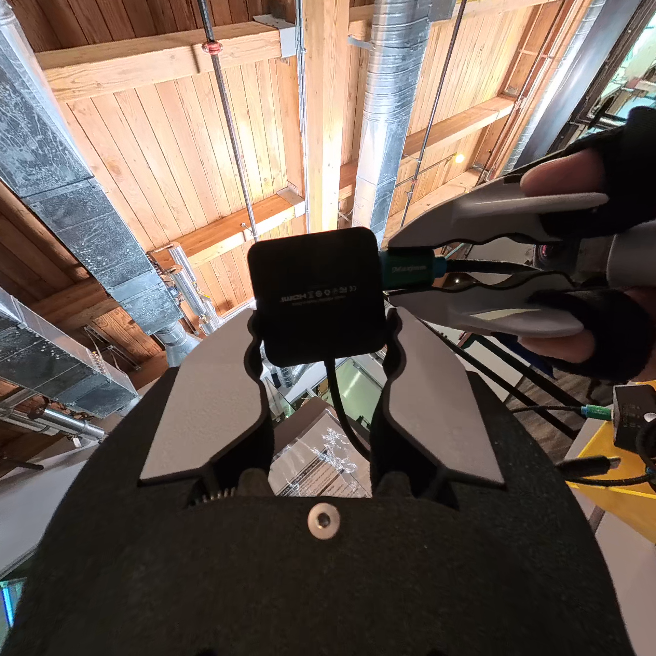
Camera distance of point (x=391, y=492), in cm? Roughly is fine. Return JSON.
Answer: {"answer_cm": 6}
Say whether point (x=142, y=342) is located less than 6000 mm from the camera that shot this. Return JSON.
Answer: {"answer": true}
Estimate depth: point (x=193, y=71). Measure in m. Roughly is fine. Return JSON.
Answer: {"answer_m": 1.64}
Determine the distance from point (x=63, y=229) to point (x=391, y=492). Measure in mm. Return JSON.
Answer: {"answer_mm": 2025}
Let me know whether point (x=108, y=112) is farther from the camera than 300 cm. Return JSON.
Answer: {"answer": false}
